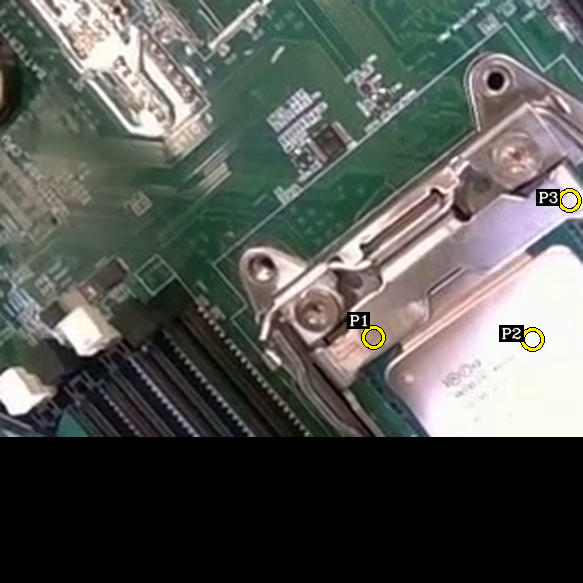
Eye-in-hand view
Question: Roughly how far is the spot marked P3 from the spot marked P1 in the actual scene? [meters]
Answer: 0.043 m

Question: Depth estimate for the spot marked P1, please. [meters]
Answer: 0.152 m

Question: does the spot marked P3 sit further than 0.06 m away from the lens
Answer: yes

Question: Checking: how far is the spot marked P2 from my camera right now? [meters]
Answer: 0.146 m

